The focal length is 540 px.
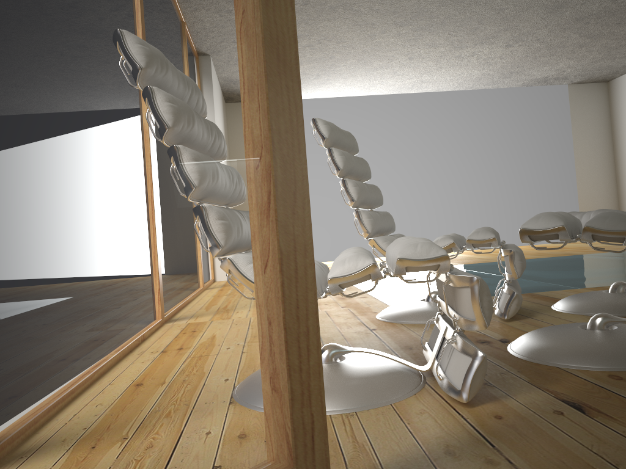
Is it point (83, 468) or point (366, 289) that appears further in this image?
point (366, 289)

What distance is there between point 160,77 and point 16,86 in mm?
176

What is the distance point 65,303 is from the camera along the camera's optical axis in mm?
565

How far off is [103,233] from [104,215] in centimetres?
2

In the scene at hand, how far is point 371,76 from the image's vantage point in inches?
283

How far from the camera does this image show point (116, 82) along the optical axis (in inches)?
24.8

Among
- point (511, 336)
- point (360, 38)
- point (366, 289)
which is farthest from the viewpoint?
point (360, 38)

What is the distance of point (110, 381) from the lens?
60cm

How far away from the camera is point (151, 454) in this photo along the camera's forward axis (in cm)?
63

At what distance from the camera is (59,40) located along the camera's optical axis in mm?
582

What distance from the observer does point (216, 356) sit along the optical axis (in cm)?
71

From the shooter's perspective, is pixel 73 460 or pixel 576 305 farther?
pixel 576 305

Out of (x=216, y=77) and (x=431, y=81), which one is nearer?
(x=216, y=77)

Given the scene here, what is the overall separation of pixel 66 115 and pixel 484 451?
35.5 inches

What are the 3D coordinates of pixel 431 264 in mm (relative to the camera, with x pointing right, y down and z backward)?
(275, 107, -1258)

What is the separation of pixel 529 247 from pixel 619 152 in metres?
2.28

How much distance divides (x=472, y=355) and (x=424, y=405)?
0.17m

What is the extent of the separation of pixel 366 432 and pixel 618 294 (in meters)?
1.72

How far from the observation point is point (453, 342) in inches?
52.9

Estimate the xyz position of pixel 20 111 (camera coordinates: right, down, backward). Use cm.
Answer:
(-29, -11, -55)

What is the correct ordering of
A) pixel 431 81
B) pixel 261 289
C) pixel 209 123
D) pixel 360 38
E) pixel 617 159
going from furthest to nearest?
pixel 617 159
pixel 431 81
pixel 360 38
pixel 261 289
pixel 209 123

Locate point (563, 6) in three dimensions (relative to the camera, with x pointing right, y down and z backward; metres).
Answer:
(2.43, -2.06, -5.27)

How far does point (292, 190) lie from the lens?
83cm
